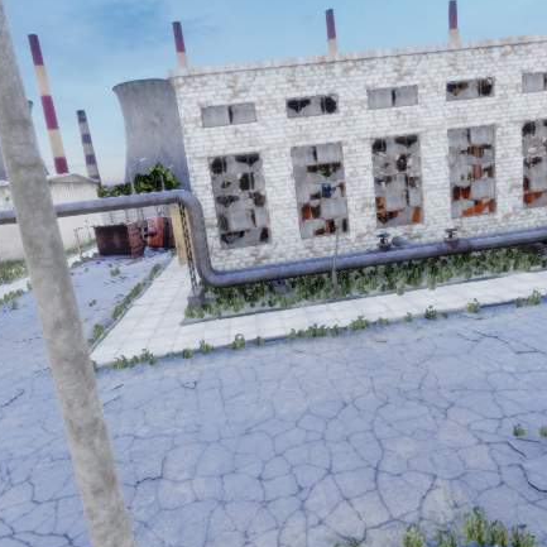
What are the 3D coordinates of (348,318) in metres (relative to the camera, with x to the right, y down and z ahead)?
(2.76, 1.64, 14.86)

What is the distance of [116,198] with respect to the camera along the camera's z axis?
17440 mm

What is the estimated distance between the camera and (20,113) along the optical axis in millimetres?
4063

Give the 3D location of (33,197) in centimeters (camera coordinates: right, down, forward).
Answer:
(-246, -79, 420)

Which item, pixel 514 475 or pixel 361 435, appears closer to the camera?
pixel 514 475

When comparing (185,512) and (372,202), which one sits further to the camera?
(372,202)

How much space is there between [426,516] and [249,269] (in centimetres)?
1434

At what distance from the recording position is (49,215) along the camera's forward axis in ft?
14.2

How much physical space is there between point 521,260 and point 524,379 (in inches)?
420

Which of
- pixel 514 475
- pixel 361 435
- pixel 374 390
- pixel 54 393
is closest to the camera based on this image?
pixel 514 475

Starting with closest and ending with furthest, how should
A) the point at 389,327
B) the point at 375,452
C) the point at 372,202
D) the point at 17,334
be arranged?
the point at 375,452, the point at 389,327, the point at 17,334, the point at 372,202

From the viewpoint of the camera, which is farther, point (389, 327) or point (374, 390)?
point (389, 327)

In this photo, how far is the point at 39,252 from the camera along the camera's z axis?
14.1 feet

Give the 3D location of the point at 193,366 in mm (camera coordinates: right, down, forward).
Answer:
(-2425, 2837, 12615)

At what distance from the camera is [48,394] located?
12087 mm

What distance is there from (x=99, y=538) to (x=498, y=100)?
2605 centimetres

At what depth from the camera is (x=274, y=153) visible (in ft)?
71.4

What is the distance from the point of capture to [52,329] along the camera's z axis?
14.6 feet

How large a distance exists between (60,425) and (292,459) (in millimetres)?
6151

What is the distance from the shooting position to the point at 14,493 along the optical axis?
813 cm

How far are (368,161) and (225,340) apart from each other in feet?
44.7

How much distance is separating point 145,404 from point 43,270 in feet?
24.1

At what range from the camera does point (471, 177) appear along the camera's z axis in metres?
41.5
